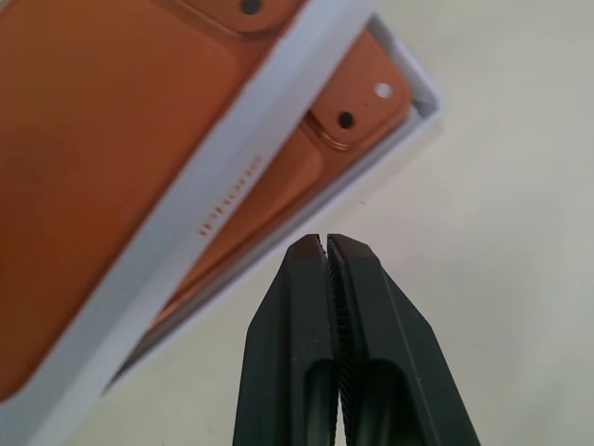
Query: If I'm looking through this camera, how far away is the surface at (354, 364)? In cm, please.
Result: 6.0 centimeters
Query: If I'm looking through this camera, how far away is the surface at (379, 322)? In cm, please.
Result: 6.3 centimeters
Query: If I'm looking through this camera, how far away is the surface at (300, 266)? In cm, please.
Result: 7.6 centimeters
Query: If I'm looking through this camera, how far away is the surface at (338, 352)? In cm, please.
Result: 6.3 centimeters
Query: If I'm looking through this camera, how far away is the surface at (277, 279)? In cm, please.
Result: 7.7 centimeters
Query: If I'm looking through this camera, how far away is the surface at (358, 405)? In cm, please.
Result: 6.2 centimeters
